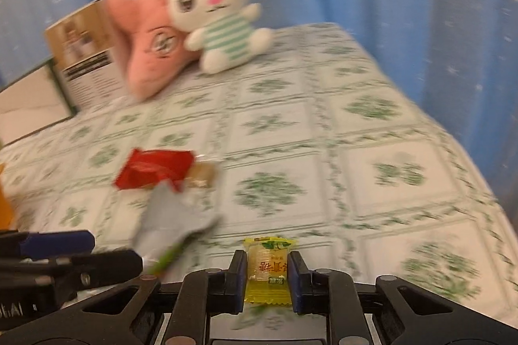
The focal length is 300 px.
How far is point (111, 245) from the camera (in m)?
0.215
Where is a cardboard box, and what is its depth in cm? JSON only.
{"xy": [90, 50], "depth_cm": 39.7}
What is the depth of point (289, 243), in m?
0.152
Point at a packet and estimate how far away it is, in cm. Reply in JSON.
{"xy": [266, 287], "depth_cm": 13.4}
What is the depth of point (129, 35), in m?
0.417
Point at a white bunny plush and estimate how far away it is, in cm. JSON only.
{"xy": [209, 5], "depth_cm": 34.7}
